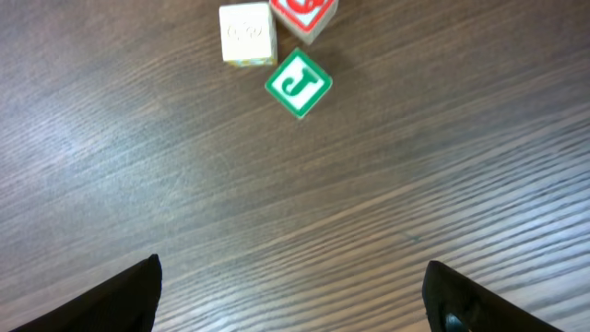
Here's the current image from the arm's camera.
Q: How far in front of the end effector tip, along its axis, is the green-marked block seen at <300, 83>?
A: 11 cm.
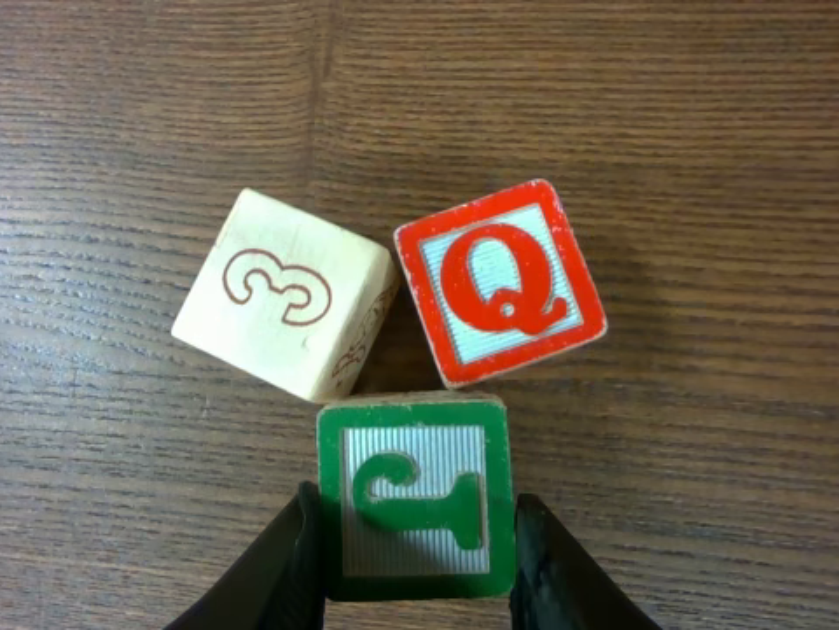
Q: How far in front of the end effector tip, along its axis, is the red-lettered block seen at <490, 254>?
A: 2 cm.
